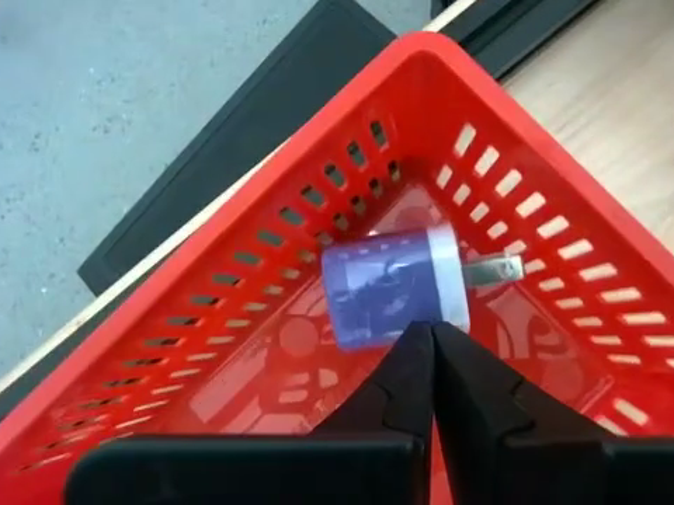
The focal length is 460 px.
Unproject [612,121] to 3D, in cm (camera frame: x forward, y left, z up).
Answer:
(13.3, -8.6, 4.1)

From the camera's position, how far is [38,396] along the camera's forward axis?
0.319 feet

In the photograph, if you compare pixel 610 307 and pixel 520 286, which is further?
pixel 520 286

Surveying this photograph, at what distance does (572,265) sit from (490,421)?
0.208 ft

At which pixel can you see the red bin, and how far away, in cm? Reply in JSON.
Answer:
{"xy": [591, 267], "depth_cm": 10.0}

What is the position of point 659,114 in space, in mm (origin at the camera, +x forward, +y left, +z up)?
(131, -100, 43)

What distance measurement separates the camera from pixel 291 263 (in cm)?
13.1

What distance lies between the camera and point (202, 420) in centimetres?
14.8

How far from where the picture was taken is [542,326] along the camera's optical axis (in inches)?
5.22

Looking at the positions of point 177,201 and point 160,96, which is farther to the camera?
point 160,96

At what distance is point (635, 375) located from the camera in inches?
4.66

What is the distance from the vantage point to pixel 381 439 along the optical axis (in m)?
0.035

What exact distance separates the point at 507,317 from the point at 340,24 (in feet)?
1.644

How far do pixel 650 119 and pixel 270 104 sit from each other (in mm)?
469

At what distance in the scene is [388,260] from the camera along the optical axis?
11.1 cm

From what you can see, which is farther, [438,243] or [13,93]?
[13,93]

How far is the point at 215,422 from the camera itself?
147mm

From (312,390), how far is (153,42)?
1.135 m
